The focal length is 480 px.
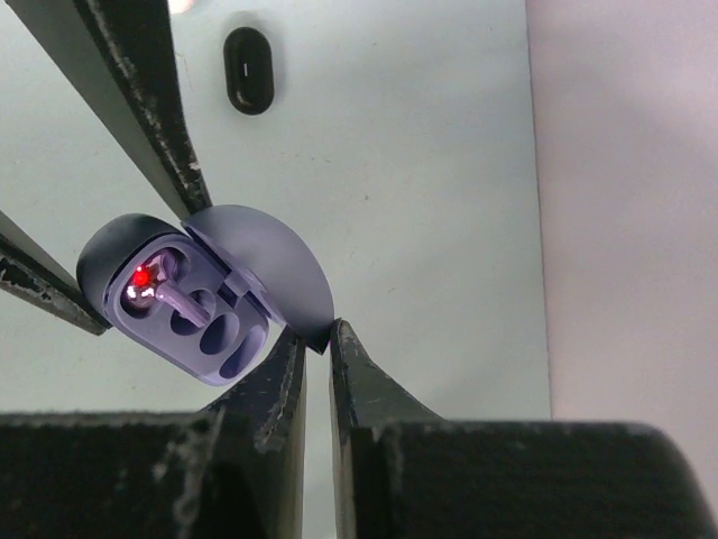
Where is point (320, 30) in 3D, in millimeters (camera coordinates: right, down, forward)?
(-35, -213, 429)

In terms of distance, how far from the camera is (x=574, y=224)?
605mm

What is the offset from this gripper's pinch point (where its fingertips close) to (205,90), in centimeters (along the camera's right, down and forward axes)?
(-11.3, -16.4, 23.6)

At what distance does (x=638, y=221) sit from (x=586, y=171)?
0.260ft

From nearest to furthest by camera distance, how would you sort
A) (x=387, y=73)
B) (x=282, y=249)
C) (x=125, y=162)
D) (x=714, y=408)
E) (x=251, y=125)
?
1. (x=282, y=249)
2. (x=125, y=162)
3. (x=251, y=125)
4. (x=387, y=73)
5. (x=714, y=408)

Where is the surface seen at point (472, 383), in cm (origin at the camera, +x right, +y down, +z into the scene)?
(14.4, 14.5, 62.6)

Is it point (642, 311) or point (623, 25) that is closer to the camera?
point (623, 25)

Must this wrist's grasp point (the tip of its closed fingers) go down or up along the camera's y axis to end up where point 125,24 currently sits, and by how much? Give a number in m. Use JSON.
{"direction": "up", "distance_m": 0.060}

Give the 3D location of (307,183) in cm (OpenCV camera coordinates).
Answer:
(-4.9, -8.0, 45.1)

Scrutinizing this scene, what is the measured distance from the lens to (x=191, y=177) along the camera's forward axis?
112 mm

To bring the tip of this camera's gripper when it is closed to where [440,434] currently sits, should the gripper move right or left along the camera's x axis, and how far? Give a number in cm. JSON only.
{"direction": "right", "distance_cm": 1.8}

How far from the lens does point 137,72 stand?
0.284ft

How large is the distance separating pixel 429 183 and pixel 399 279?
0.108m

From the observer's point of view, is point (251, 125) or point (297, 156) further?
point (297, 156)

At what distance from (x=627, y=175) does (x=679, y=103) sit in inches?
3.31

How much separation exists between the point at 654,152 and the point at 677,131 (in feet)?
0.091

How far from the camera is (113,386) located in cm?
38.8

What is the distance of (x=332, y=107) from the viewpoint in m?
0.449

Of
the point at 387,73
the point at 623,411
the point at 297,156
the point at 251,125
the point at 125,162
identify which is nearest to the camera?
the point at 125,162

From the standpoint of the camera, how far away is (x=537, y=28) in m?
0.559

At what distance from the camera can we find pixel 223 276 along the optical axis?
0.124 metres

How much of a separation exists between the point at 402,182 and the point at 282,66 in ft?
0.551

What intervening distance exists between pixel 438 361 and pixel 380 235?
180 mm

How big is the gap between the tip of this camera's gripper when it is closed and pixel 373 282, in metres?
0.364

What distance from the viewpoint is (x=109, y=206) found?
1.186 feet

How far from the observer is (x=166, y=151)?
0.334 feet

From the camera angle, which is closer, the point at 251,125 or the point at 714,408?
the point at 251,125
